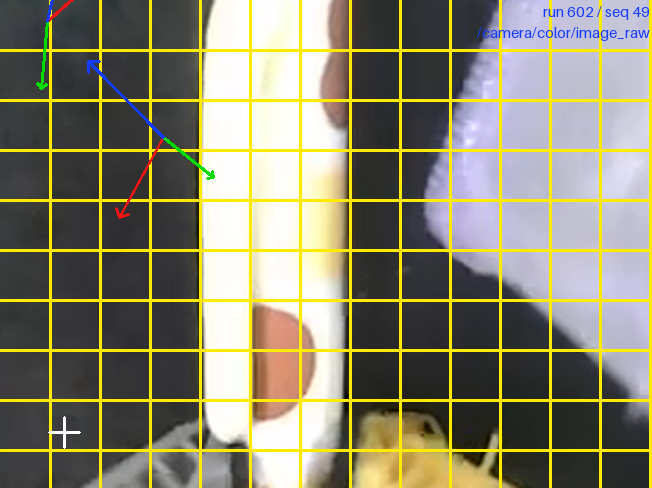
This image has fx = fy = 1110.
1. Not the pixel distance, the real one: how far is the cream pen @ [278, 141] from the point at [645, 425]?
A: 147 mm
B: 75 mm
B
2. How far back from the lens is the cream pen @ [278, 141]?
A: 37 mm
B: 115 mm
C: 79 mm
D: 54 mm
B
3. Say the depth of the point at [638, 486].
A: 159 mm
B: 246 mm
A
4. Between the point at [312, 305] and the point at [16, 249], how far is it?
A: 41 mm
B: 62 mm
A
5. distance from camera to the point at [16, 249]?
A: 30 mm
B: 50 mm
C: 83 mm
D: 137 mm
D
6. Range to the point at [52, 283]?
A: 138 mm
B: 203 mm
A
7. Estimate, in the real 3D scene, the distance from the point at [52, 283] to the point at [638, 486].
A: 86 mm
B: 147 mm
A
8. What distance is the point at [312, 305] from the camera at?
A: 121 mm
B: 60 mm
A
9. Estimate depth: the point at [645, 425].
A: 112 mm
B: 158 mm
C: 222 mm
B
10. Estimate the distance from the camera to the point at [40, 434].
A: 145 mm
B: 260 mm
A
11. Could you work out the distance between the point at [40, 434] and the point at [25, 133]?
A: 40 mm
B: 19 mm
A
